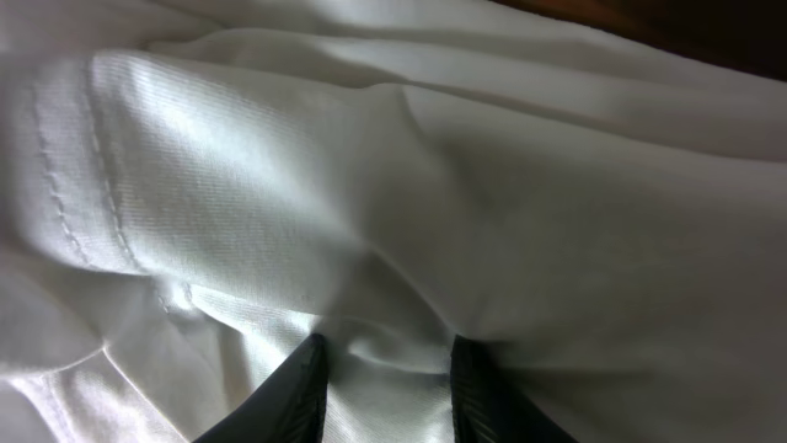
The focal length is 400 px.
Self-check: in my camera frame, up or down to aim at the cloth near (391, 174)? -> up
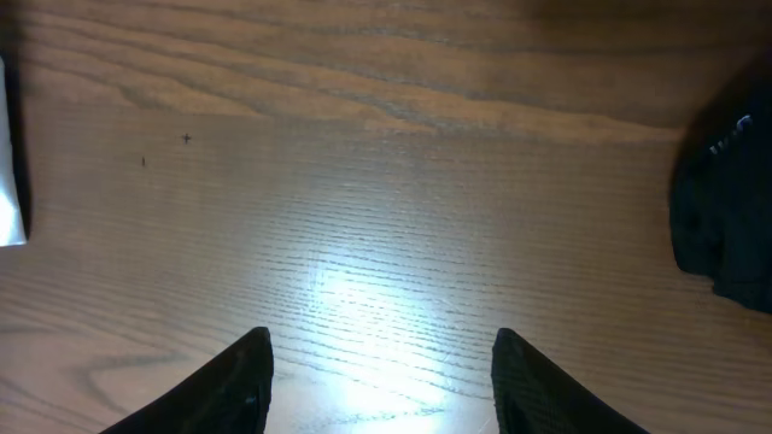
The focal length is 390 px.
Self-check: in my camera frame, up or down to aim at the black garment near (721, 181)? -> up
